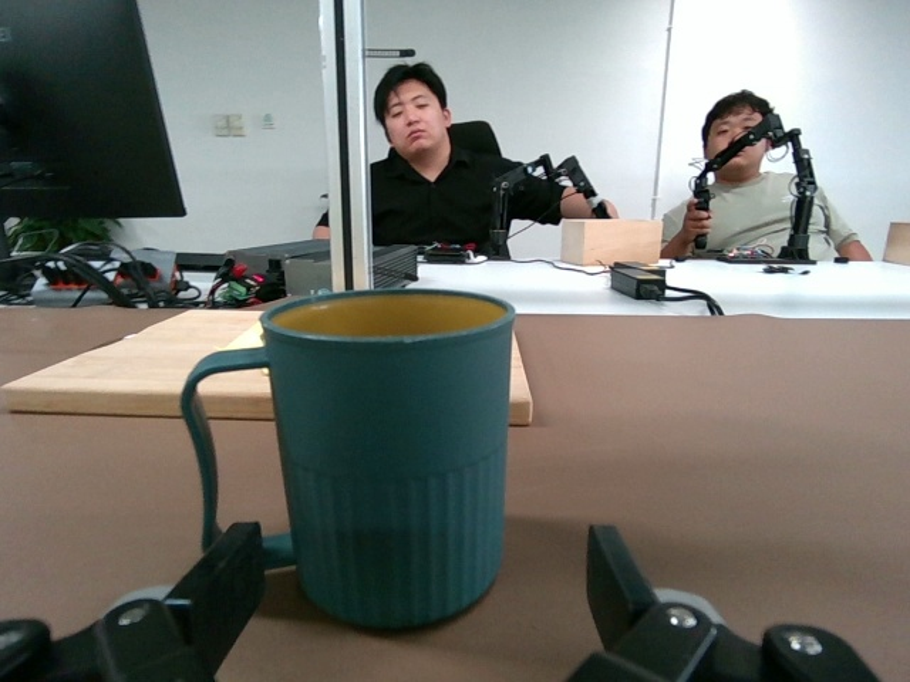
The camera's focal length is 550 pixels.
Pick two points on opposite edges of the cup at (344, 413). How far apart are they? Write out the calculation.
Real size ≈ 11.5 cm
Edge pixels: (335, 616), (350, 291)
Size in the image = √((350 − 335)² + (616 − 291)²) = 325 px
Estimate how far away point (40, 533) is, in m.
0.221
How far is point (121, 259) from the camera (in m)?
0.771
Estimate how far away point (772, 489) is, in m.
0.263
